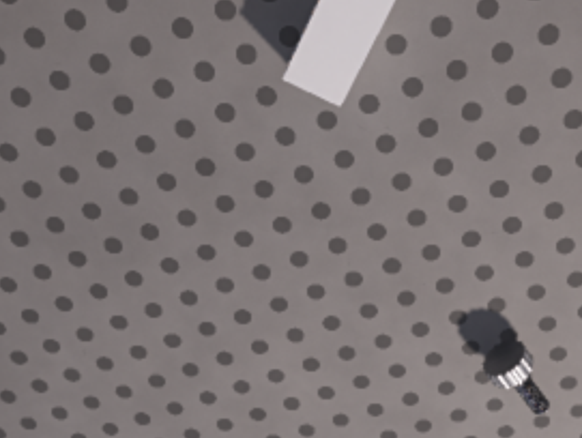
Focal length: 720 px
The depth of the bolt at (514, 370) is 40.7 centimetres.
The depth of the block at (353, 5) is 32.3 centimetres.
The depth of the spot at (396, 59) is 35.9 centimetres.
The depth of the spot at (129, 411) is 48.2 centimetres.
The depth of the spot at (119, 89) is 38.0 centimetres.
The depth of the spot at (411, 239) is 40.6 centimetres.
